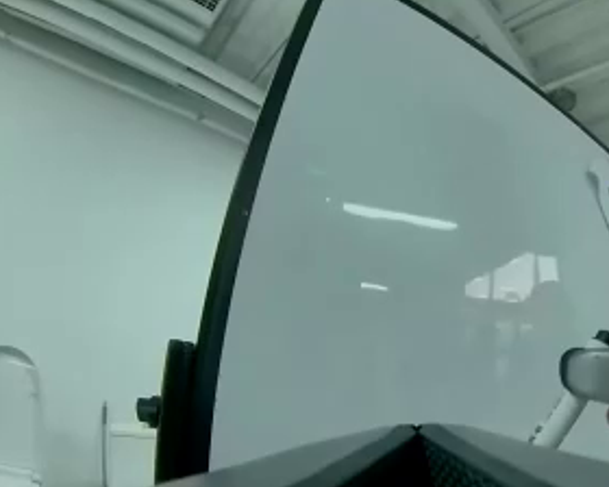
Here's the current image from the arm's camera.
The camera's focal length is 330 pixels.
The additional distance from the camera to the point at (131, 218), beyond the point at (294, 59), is 1508 millimeters.
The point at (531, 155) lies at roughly 453 millimeters from the camera.
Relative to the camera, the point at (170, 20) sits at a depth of 1558 millimeters.
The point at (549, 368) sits 347 millimeters from the camera.
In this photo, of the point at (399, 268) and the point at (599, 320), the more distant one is the point at (599, 320).
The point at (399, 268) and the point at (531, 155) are 356 millimeters apart.
